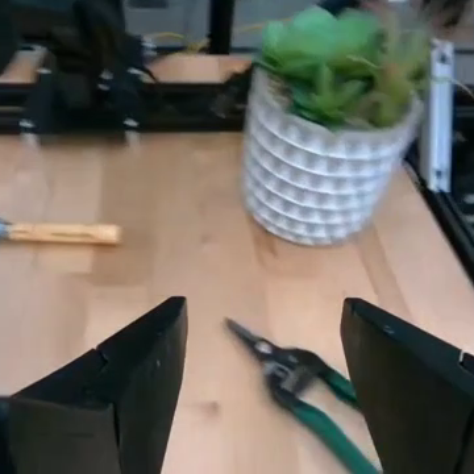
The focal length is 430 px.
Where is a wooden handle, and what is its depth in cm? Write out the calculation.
Position in the image: (102, 235)
Endpoints: (8, 234), (120, 234)
Apparent span = 120 − 8 = 112 px
Physical span ≈ 9.5 cm
Distance from the camera = focal length × physical span / apparent span = 430 × 9.5 / 112 = 36.5 cm
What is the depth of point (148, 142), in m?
0.466
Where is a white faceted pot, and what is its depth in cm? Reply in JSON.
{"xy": [317, 170], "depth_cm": 31.4}
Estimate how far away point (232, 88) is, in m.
0.455
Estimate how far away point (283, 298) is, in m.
0.348
